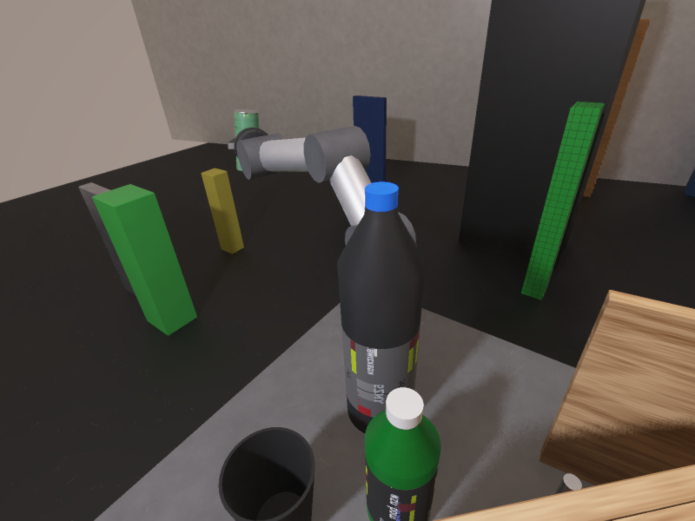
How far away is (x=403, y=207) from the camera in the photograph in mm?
2881

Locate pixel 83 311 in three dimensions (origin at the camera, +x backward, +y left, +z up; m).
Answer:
(-1.965, 1.406, -0.271)

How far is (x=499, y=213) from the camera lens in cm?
213.8

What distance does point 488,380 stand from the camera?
52.4 cm

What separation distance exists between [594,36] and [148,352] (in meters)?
2.380

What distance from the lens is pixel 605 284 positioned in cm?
196.7

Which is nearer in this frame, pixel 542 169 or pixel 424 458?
pixel 424 458

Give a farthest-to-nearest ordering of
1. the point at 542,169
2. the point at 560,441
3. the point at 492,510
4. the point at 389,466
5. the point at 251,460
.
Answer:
1. the point at 542,169
2. the point at 560,441
3. the point at 251,460
4. the point at 389,466
5. the point at 492,510

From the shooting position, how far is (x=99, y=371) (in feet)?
5.275

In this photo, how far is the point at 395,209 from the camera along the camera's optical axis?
33.0 cm

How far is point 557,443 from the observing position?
1.302ft

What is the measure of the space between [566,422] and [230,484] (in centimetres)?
33.7

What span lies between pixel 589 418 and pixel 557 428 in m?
0.038

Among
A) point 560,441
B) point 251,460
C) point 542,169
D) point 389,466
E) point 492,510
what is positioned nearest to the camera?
point 492,510

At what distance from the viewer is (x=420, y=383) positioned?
20.68 inches

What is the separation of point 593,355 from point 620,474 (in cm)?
15.5

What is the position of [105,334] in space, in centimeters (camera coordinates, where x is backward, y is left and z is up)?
(-180.3, 118.4, -36.3)

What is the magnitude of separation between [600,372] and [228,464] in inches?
13.75

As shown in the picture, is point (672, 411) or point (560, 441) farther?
point (560, 441)

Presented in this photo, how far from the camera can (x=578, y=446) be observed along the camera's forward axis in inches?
15.16

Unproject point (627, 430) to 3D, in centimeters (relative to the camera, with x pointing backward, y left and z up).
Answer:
(-34.6, -26.3, -16.0)

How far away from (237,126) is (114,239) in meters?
1.103

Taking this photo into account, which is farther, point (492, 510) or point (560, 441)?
point (560, 441)
